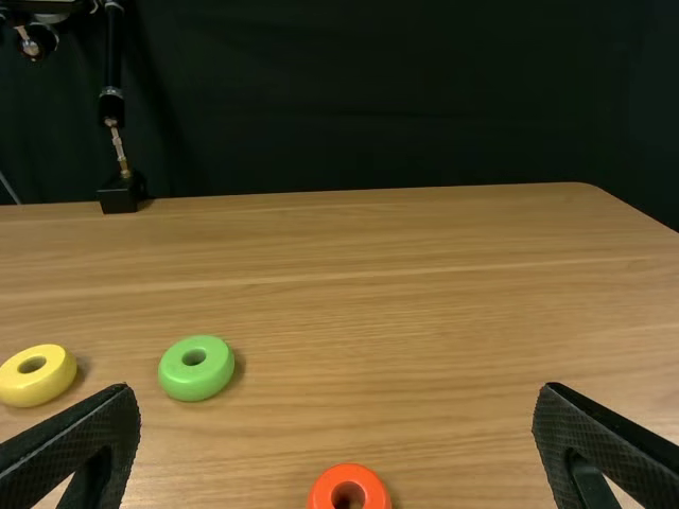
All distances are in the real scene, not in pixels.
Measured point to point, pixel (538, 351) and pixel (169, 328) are 30.7 centimeters apart.
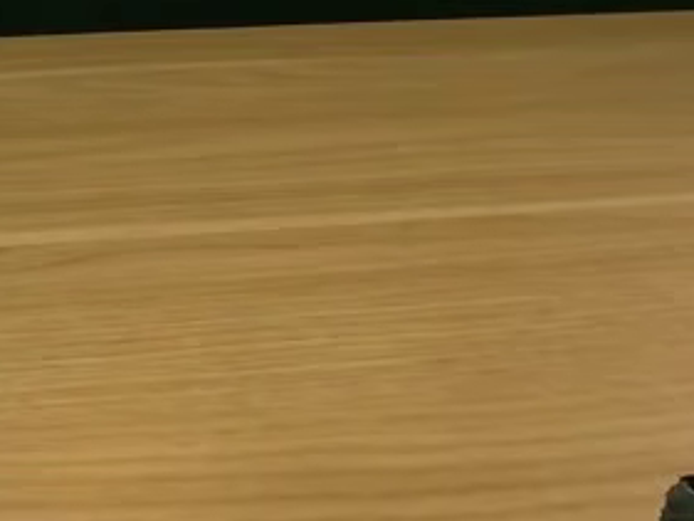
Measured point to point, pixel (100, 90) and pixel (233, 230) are 15.7 centimeters apart.
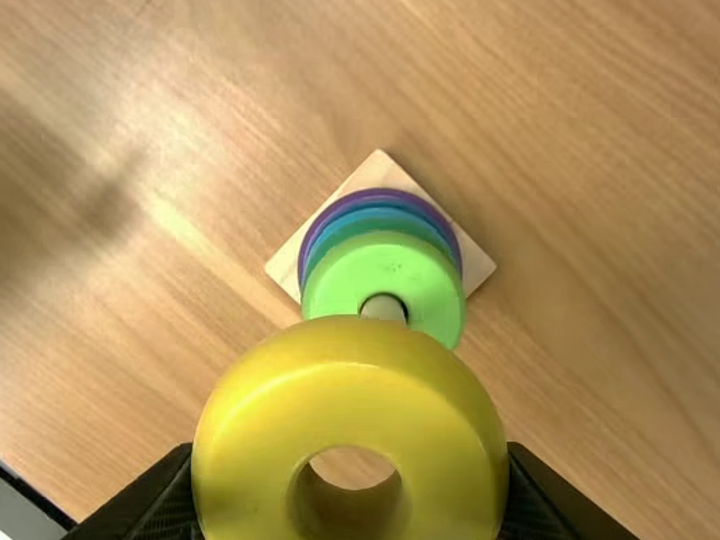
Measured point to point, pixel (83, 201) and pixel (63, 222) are 1.7 centimeters apart.
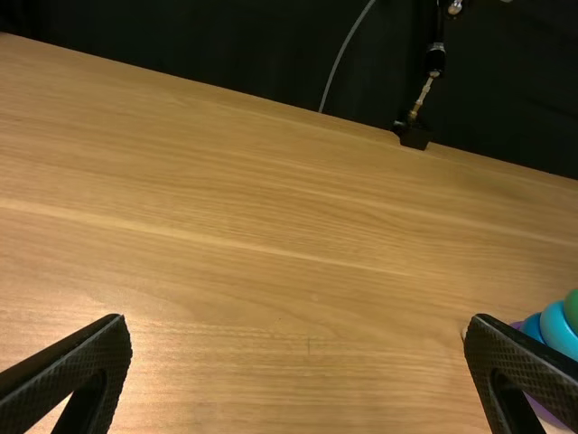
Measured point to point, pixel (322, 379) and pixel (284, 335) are 3.9 centimeters apart.
